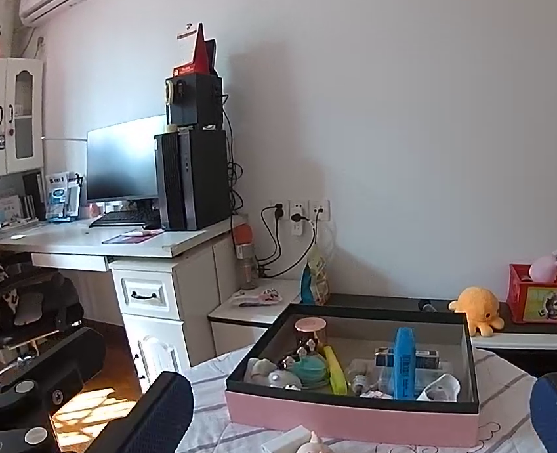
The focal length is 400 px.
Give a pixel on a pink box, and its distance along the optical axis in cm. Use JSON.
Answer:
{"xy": [353, 420], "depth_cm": 39.0}

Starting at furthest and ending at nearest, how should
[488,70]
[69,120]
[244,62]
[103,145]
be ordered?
[69,120]
[103,145]
[244,62]
[488,70]

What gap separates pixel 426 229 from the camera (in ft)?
4.97

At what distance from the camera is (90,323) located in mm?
2399

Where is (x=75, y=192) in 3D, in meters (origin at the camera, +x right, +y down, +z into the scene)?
(-1.204, -0.215, 2.159)

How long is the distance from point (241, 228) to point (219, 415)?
1248 millimetres

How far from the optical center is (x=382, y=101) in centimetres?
150.0

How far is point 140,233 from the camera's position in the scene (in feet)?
5.14

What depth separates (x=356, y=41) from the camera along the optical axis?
149.7 cm

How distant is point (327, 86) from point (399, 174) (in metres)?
0.47

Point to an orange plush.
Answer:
(475, 305)

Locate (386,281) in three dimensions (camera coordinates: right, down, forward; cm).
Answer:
(44.1, 22.5, 161.5)

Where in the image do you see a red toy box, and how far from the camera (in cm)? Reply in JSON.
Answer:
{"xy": [554, 299], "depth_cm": 116.7}

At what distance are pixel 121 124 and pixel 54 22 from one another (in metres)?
1.21

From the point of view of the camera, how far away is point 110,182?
1865 millimetres

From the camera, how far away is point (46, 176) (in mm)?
2290

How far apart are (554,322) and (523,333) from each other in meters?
0.16

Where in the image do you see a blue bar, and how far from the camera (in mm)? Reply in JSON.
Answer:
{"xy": [404, 361], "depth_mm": 440}

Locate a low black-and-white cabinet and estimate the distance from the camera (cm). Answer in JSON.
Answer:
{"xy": [550, 348], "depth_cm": 104.1}

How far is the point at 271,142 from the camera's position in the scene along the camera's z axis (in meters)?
1.70

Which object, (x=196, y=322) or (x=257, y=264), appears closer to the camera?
(x=196, y=322)

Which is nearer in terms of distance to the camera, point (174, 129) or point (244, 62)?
point (174, 129)
